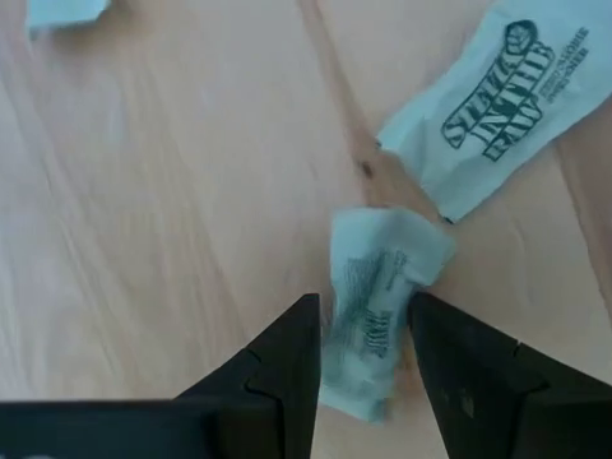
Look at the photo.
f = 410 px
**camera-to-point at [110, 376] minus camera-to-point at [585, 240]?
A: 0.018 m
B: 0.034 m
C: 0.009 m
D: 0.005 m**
B

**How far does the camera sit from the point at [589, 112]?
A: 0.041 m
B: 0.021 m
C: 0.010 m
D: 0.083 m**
D

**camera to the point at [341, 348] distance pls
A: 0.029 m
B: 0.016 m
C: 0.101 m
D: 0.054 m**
C

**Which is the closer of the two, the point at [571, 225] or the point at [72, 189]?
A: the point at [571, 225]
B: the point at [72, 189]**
A

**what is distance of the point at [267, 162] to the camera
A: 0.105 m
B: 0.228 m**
A

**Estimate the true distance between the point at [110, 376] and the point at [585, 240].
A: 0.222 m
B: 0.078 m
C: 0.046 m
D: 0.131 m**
D

